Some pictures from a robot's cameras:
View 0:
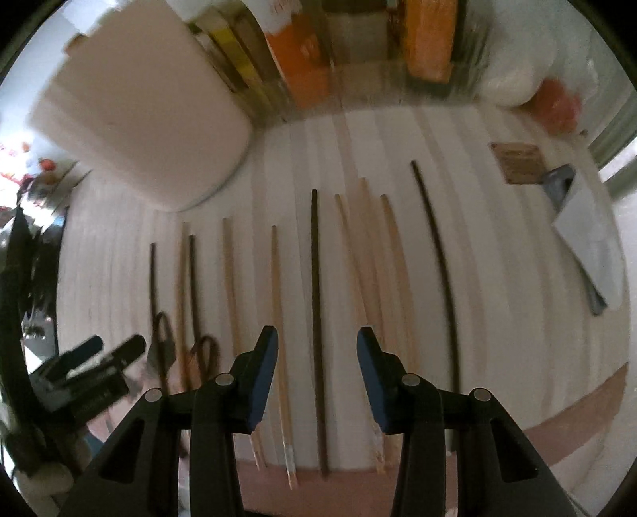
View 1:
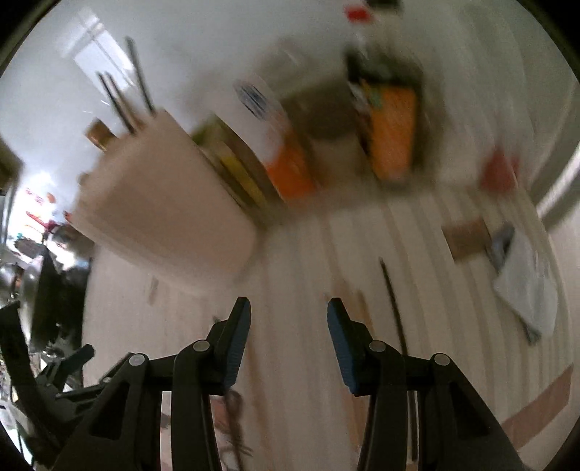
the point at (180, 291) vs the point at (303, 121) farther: The point at (180, 291)
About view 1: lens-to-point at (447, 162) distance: 19.3 centimetres
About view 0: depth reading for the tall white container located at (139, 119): 10.4 centimetres
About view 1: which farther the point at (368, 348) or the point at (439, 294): The point at (439, 294)
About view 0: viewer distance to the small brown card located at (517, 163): 15.8 centimetres
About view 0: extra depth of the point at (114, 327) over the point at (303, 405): 5.6 centimetres
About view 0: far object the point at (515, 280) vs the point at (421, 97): The point at (421, 97)
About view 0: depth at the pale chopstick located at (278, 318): 18.1 centimetres
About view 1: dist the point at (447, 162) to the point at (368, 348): 23.1 centimetres
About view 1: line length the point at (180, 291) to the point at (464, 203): 40.6 centimetres
